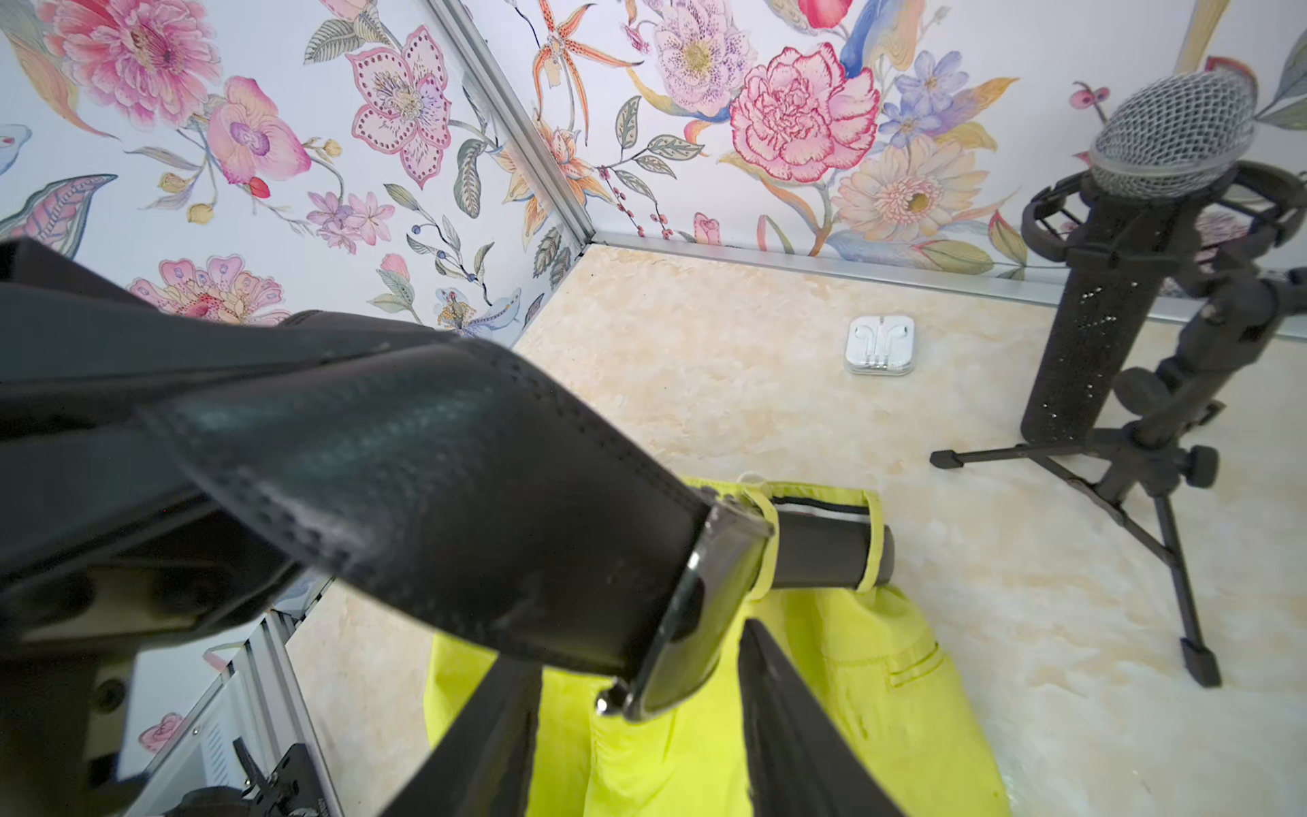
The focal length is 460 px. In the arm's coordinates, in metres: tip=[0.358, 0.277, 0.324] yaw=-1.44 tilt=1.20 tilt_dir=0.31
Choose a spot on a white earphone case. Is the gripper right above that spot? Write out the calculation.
White earphone case: at (881, 344)
Spot straight below the gripper: (830, 757)
Gap right in the image ~ 0.122 m
Gap up in the image ~ 0.294 m
Image right, in the arm's axes = (cos(yaw), sin(yaw)) = (cos(-1.44), sin(-1.44)) = (0.130, -0.991)
Image up, in the arm's axes = (-sin(yaw), cos(yaw)) = (0.991, 0.130)
Move = gap right * image right + gap up * image up = 0.122 * (0.130, -0.991) + 0.294 * (0.991, 0.130) = (0.307, -0.083) m
Goal = tip + move = (0.358, 0.277) + (0.307, -0.083) = (0.665, 0.194) m
Length of the move = sqrt(0.307**2 + (-0.083)**2) = 0.318 m
Lined up (within 0.02 m)? 0.318 >= 0.02, so no
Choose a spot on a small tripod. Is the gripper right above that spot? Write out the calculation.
Small tripod: at (1158, 461)
Spot straight below the gripper: (830, 757)
Gap right in the image ~ 0.209 m
Gap up in the image ~ 0.112 m
Image right, in the arm's axes = (cos(yaw), sin(yaw)) = (cos(-1.44), sin(-1.44)) = (0.130, -0.991)
Image up, in the arm's axes = (-sin(yaw), cos(yaw)) = (0.991, 0.130)
Move = gap right * image right + gap up * image up = 0.209 * (0.130, -0.991) + 0.112 * (0.991, 0.130) = (0.138, -0.193) m
Goal = tip + move = (0.358, 0.277) + (0.138, -0.193) = (0.496, 0.084) m
Length of the move = sqrt(0.138**2 + (-0.193)**2) = 0.237 m
Lined up (within 0.02 m)? 0.237 >= 0.02, so no
